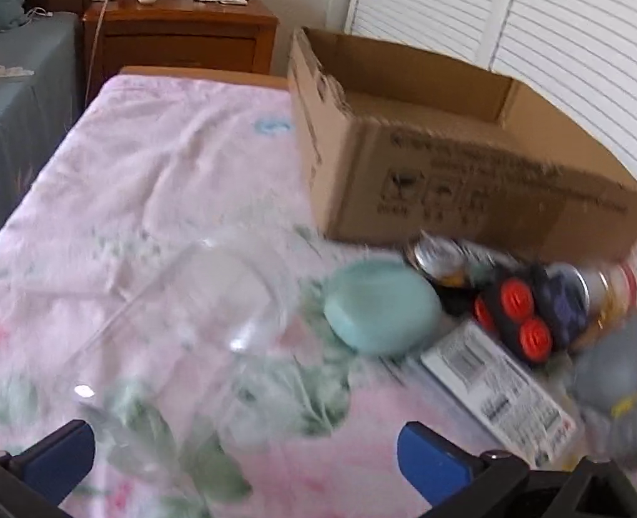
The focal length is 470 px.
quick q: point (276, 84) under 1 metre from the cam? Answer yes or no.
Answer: yes
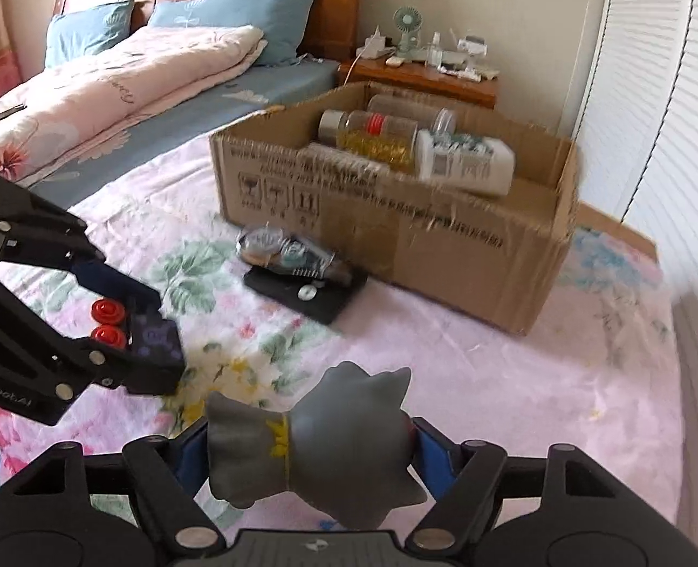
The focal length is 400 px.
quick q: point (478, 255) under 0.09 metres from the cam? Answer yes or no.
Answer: no
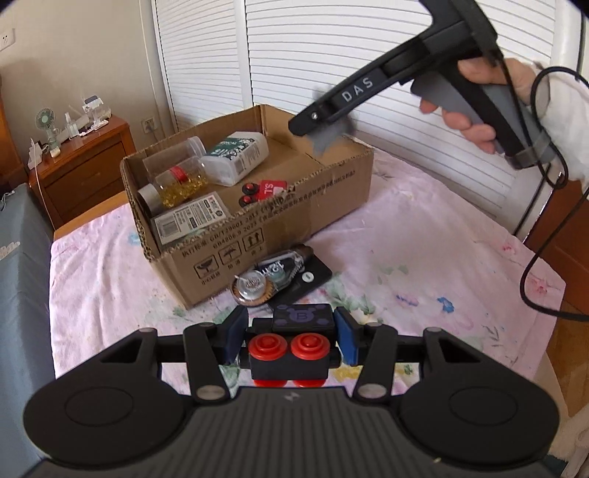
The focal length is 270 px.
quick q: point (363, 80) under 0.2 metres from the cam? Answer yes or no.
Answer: yes
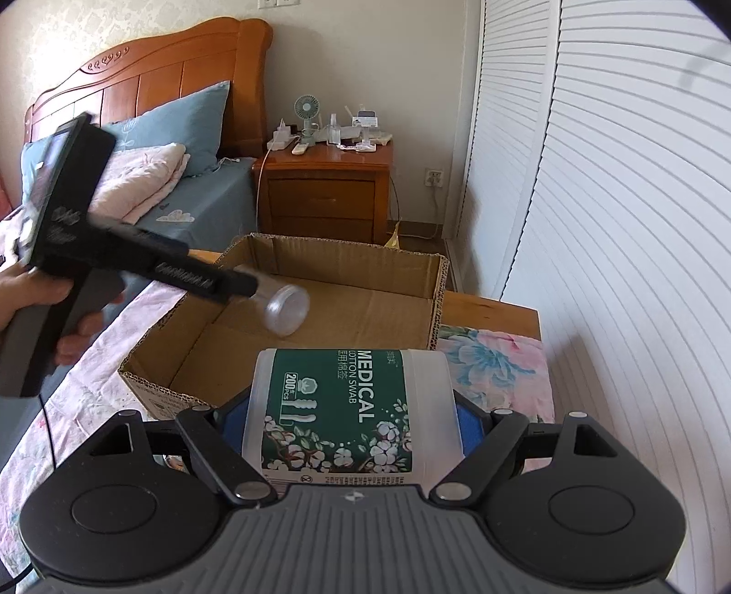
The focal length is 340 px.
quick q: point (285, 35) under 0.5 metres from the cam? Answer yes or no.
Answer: no
